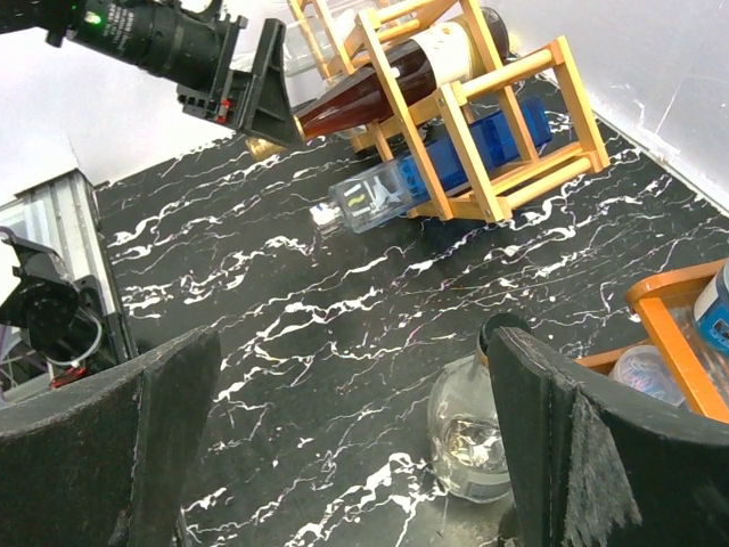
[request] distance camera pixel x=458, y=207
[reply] Pixel x=458, y=207 sits about 20.0 inches away.
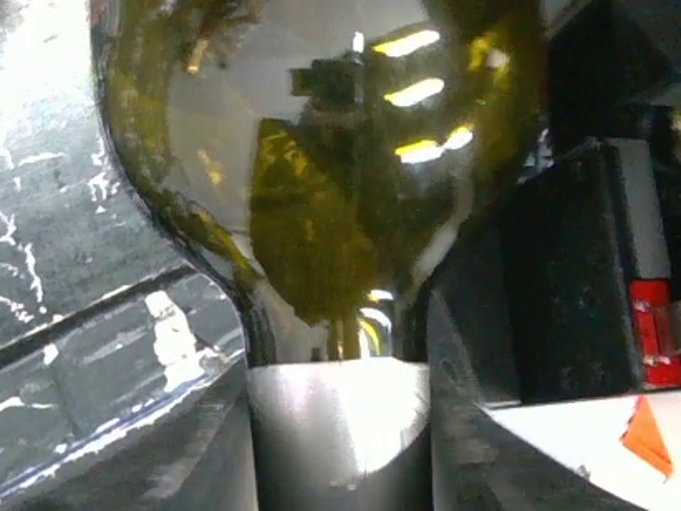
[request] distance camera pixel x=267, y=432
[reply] Pixel x=267, y=432 sits about 4.3 inches away.
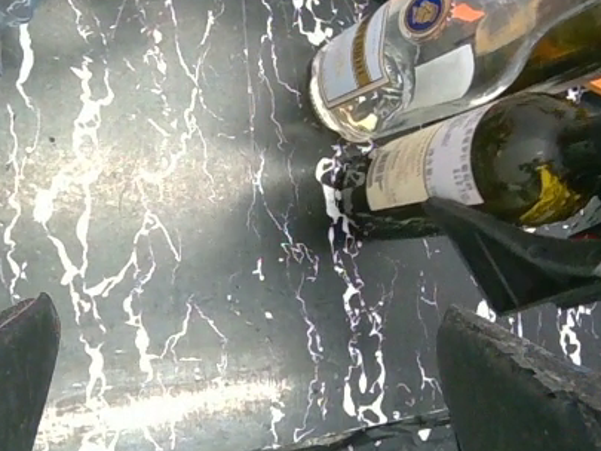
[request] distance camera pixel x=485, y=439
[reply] Pixel x=485, y=439 sits about 4.7 inches away.
